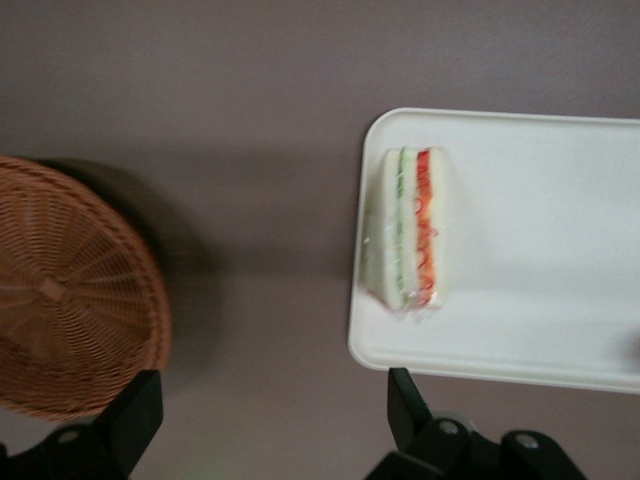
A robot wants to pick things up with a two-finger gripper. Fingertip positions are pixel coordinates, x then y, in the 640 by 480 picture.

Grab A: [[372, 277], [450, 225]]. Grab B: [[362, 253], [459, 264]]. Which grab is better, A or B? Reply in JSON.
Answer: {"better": "B", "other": "slips"}

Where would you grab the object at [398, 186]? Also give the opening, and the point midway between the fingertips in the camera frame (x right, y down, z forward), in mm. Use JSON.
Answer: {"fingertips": [[364, 249], [457, 254]], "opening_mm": 74, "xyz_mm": [70, 6, 309]}

